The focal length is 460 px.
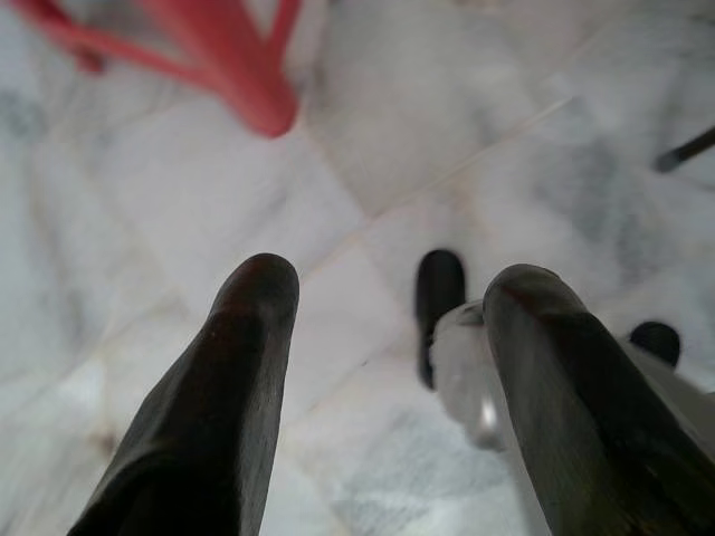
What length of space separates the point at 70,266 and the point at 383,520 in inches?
23.25

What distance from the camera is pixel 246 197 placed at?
644mm

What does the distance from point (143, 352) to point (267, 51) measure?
45.3 centimetres

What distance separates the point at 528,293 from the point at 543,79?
2.081ft

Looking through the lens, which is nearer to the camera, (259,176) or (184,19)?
(184,19)

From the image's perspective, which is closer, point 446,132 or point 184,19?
point 184,19

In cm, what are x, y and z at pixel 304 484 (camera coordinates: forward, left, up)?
(65.7, 8.2, -31.3)

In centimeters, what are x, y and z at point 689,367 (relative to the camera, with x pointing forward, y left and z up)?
(62.2, -45.5, -13.7)

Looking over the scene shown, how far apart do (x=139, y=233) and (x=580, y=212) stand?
62.6cm

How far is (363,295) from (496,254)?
0.194 m

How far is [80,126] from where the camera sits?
0.656m

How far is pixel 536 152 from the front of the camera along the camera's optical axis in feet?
2.044

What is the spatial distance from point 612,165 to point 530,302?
0.638m

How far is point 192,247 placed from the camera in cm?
65.2

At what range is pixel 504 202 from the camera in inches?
24.68

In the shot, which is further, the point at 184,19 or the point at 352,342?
the point at 352,342

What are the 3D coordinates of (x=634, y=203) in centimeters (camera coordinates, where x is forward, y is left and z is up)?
(61.9, -37.5, 8.9)

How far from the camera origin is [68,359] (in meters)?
0.672

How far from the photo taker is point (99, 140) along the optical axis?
0.655 metres

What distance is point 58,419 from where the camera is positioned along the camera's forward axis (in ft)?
2.225

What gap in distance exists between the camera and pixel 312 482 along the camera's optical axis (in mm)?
656
